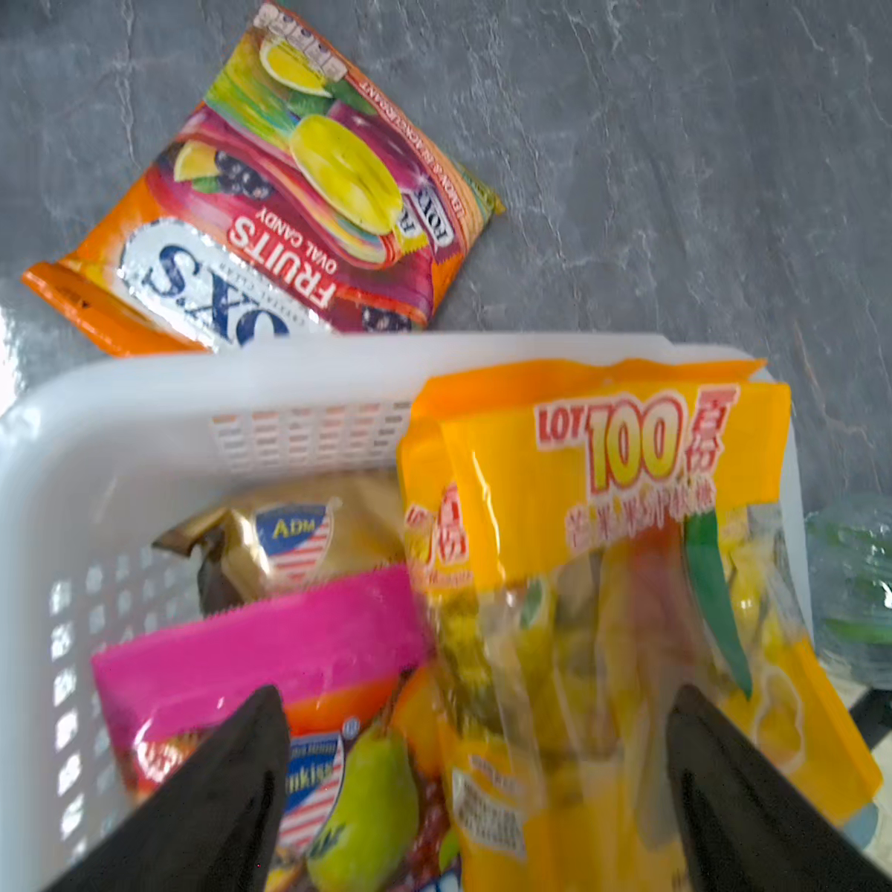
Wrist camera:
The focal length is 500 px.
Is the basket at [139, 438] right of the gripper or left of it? left
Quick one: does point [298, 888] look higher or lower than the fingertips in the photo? lower
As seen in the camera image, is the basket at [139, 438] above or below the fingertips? above
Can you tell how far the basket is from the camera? 12.8 cm
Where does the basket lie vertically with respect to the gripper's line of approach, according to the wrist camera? 3.0 cm up
